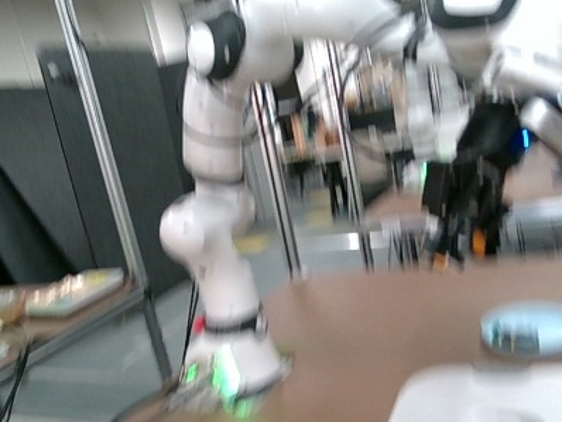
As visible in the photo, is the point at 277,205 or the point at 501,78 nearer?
the point at 501,78

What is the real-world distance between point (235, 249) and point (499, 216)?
1.638ft

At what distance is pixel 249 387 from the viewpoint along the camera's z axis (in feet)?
3.38

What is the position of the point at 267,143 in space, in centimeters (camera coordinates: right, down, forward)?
(-4.0, -19.9, 163.9)

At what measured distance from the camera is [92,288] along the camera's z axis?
192.0cm

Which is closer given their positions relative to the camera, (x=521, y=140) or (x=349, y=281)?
(x=521, y=140)

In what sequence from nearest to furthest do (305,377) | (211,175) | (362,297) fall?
(211,175) → (305,377) → (362,297)

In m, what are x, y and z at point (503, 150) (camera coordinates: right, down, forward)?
(0.272, -0.074, 0.672)

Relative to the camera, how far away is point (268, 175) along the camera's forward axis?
1.66m

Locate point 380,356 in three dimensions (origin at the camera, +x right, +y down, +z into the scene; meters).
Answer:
(0.204, 0.299, 1.107)

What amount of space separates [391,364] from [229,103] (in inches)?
23.12

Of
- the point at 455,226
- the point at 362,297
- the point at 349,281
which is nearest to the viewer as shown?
the point at 455,226

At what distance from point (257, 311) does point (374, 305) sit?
1.405 feet

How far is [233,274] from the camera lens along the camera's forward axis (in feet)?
3.38

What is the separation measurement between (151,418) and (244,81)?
65.7cm

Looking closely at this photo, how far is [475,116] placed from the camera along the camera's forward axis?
0.69 metres

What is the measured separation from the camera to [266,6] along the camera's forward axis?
2.746 ft

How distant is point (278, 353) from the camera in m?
1.21

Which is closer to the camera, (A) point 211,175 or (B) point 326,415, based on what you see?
(B) point 326,415

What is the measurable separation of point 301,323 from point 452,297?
379 mm

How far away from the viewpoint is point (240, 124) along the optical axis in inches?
38.31

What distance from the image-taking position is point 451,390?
749 millimetres

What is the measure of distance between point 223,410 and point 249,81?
60.5 cm
